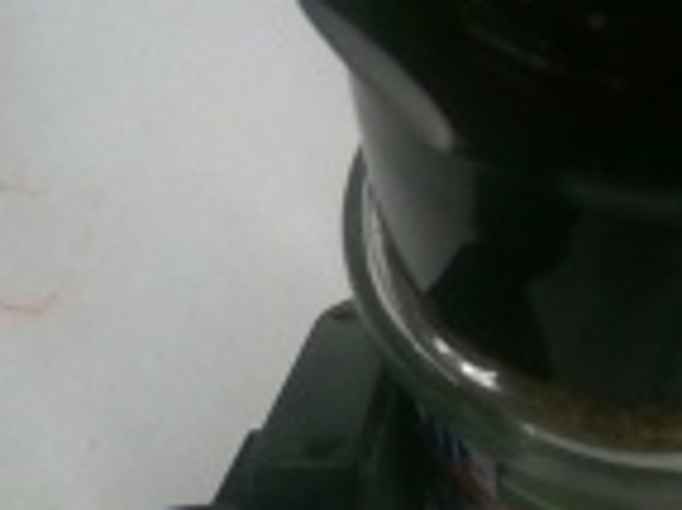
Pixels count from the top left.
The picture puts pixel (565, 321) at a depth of 55 mm.
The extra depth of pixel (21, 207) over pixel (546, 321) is 130 mm.
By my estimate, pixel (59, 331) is 169 mm from the camera.
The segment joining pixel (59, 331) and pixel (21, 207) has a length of 28 mm.
